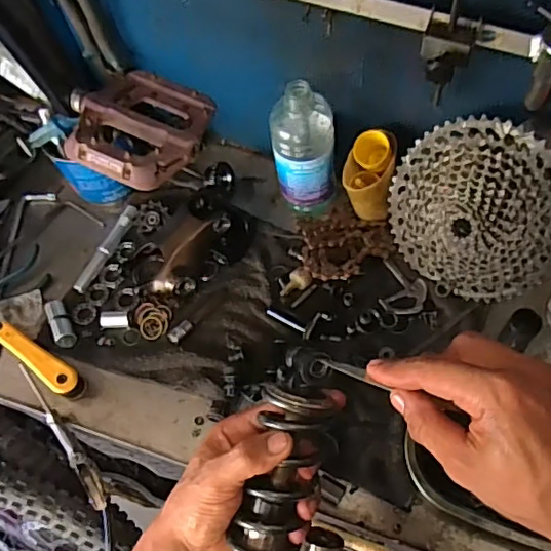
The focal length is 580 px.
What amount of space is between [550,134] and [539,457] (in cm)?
41.6

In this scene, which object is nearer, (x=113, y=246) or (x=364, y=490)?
(x=364, y=490)

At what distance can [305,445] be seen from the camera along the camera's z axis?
0.393m

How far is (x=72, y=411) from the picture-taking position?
654 mm

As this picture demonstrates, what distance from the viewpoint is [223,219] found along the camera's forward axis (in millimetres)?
697

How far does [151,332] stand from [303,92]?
1.041ft

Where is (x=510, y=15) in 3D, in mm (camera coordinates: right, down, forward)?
(206, -223, 523)

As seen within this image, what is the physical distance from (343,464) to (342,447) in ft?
0.056

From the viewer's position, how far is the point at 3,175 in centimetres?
80.5

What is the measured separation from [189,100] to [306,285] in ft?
0.864

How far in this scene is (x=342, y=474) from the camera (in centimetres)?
57.9

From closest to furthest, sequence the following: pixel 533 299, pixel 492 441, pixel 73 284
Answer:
pixel 492 441 < pixel 533 299 < pixel 73 284

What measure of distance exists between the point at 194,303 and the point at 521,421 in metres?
0.484

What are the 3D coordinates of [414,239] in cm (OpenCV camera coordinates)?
(16.3, -4.0, 67.6)

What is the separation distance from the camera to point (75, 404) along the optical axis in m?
0.658

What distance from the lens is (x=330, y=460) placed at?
0.585m

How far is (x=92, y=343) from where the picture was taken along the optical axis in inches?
27.23

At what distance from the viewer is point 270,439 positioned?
1.195ft

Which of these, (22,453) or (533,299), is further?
(22,453)

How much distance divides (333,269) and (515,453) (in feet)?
1.390

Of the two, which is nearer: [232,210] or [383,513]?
[383,513]

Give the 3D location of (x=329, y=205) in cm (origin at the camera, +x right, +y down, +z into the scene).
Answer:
(7.1, -8.6, 75.2)

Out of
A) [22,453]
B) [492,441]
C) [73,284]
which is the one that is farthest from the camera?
[22,453]
